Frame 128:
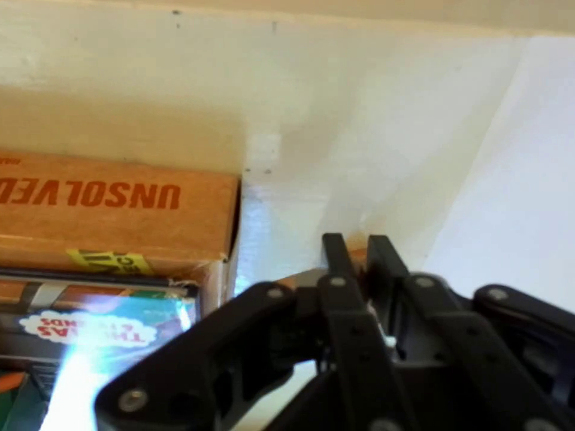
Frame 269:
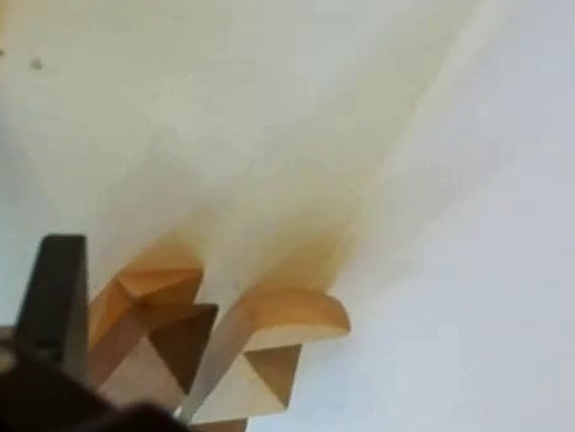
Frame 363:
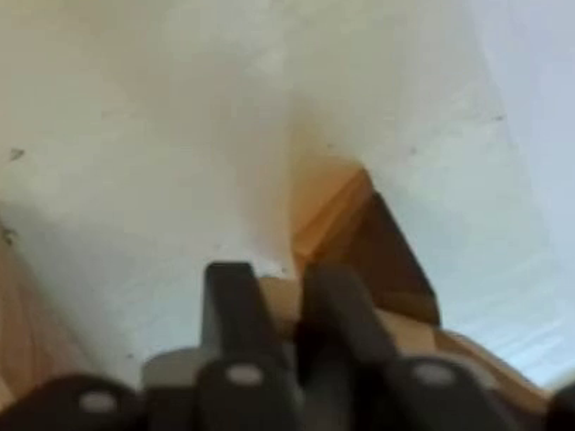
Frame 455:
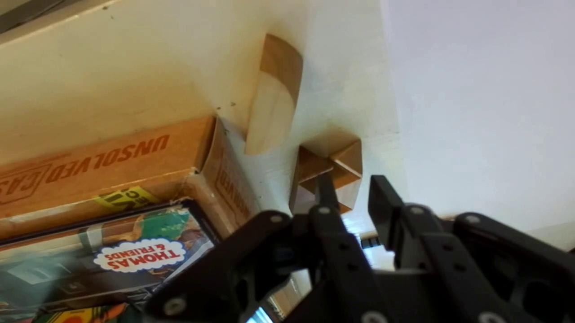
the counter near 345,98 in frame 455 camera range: 20.0 cm.
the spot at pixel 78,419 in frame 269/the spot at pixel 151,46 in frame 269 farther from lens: The spot at pixel 151,46 in frame 269.
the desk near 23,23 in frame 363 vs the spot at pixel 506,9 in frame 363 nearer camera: The desk near 23,23 in frame 363.
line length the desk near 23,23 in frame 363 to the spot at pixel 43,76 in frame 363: 1.2 cm.
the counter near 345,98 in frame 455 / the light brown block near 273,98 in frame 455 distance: 4.9 cm.
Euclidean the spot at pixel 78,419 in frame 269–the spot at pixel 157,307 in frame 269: 14.7 cm.
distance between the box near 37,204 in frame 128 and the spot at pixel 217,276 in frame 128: 7.7 cm.
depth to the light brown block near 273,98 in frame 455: 17.5 cm.
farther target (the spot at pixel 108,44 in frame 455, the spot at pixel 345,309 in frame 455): The spot at pixel 108,44 in frame 455.
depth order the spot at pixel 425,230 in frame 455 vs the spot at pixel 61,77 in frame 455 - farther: The spot at pixel 61,77 in frame 455.
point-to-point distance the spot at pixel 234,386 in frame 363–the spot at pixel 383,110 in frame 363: 11.9 cm.
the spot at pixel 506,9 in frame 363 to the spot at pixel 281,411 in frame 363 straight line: 13.2 cm.
